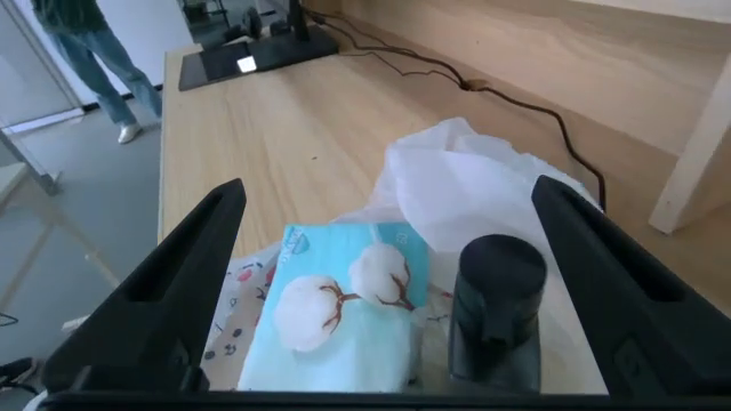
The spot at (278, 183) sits 43 cm from the camera.
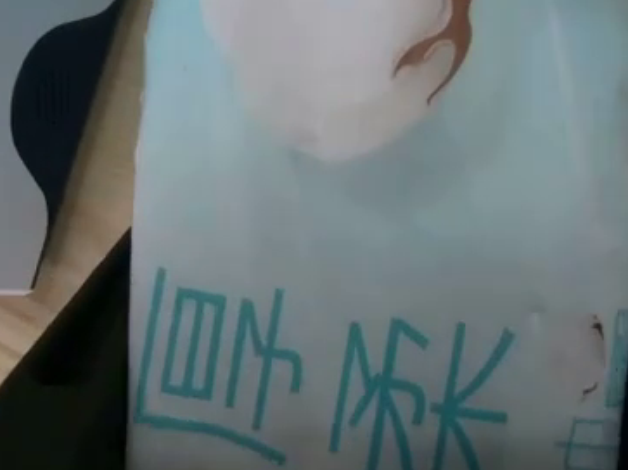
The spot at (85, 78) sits 16 cm from the camera.
